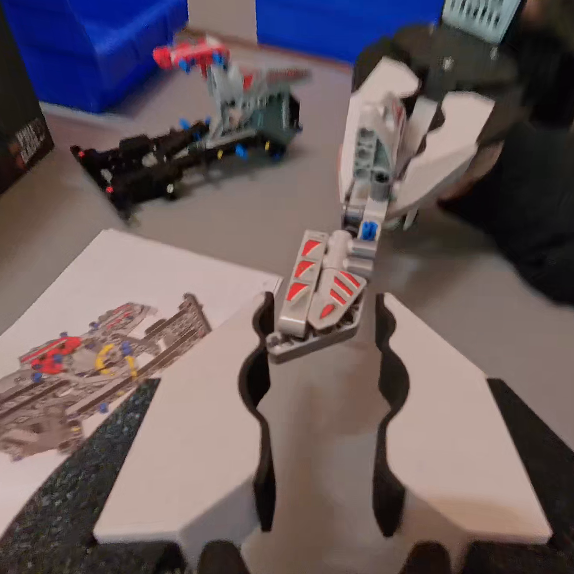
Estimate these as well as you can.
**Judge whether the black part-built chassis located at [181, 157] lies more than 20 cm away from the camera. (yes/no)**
yes

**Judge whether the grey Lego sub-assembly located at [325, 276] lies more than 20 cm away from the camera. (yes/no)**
no

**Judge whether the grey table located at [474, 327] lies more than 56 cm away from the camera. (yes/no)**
no

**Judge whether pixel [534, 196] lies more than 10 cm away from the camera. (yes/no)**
yes

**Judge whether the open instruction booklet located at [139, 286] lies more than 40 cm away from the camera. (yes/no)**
no

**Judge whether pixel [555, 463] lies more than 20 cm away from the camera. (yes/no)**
no

